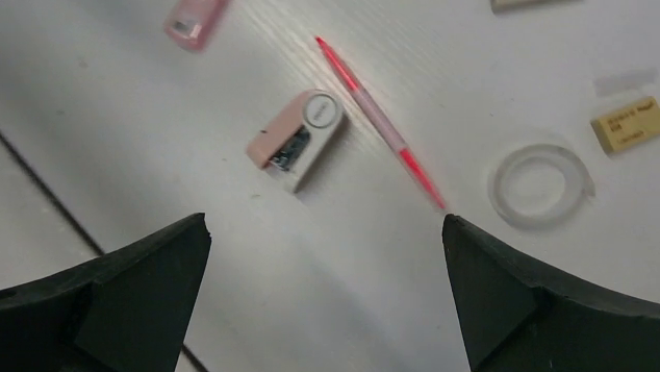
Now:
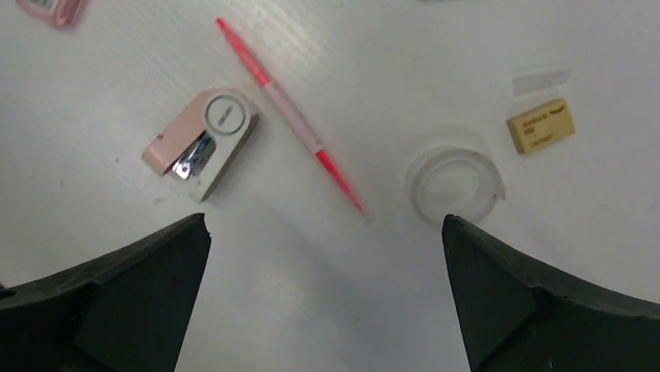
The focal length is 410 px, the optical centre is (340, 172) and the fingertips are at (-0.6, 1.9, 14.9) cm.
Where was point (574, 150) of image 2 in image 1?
out of view
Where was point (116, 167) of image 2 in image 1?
[222, 164]
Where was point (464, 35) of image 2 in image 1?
[541, 43]
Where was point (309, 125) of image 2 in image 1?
[393, 126]
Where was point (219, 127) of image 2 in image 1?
[314, 122]
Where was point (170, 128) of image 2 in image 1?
[271, 124]
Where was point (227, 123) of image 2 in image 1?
[322, 118]
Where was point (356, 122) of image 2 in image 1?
[438, 123]
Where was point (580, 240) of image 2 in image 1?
out of view
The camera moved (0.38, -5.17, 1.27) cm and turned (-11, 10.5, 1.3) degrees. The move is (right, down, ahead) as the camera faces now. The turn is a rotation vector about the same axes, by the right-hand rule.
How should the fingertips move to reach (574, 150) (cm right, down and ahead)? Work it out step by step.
Match in image 1: out of view, so can't triangulate
Depth ≈ 25.3 cm
Right of the camera ≈ 14.6 cm
Down from the camera ≈ -1.3 cm
Offset = (right, down, depth) − fingertips = (14.6, -1.3, 25.3) − (-0.6, 1.9, 14.9) = (15.2, -3.2, 10.4) cm
Between the fingers? no
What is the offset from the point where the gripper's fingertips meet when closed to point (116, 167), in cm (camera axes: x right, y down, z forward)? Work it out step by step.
Match in image 1: (222, 164)
Lens distortion: small
With the camera's turn undone = (222, 164) rotated by (11, -10.5, -1.3) degrees = (130, 84)
Shift in y = 84 − 167 = -83 px
Pixels from centre = 84 − 172 = -88 px
Depth = (focal length × move down − pixels from centre × move ahead) ÷ shift = (410 × (-5.17) − (-88) × 1.27) ÷ (-83) = (-2119.7 − (-111.76)) ÷ (-83) = -2007.94 ÷ (-83) = 24.2 cm
Right of the camera ≈ -13.4 cm
Down from the camera ≈ -0.3 cm
Offset = (right, down, depth) − fingertips = (-13.4, -0.3, 24.2) − (-0.6, 1.9, 14.9) = (-12.8, -2.2, 9.3) cm
Between the fingers? no
